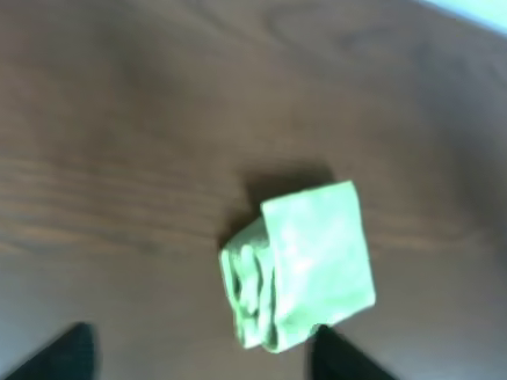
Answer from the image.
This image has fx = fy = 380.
| the green cloth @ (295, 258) L-R distance from jaws | 0.080 meters right |
